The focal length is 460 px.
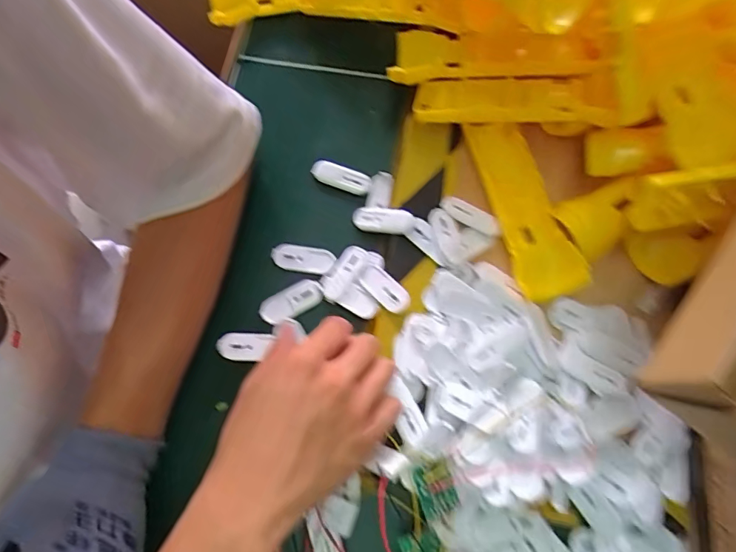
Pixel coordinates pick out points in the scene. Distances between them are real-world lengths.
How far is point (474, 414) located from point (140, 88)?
277mm

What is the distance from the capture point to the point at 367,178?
38.2cm

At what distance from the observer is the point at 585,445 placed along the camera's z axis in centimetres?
30.6

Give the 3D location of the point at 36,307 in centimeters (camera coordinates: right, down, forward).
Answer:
(-21.1, 2.0, 29.1)

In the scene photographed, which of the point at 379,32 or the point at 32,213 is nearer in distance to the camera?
the point at 32,213

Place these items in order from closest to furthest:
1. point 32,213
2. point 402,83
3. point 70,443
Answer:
1. point 32,213
2. point 70,443
3. point 402,83

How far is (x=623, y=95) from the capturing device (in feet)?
1.004

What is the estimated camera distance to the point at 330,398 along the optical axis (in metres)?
0.271

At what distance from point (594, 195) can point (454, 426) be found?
20.1 cm

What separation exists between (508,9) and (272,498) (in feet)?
1.011

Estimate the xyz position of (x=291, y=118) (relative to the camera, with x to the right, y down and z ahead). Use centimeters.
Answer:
(-6.6, -13.5, 39.1)

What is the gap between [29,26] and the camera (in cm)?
18.1

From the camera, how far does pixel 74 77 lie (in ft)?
0.686

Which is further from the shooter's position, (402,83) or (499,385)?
(402,83)

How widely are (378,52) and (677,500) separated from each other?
0.402 m

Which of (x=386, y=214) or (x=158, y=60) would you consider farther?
(x=386, y=214)

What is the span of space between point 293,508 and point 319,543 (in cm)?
8.4

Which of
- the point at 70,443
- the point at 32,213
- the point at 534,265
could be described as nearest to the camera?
the point at 32,213

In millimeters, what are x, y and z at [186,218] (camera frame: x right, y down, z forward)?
(-120, -38, 302)

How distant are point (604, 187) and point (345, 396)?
0.249 meters

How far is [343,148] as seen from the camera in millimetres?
395

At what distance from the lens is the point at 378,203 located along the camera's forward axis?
37.9cm

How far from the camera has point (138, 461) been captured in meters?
0.304
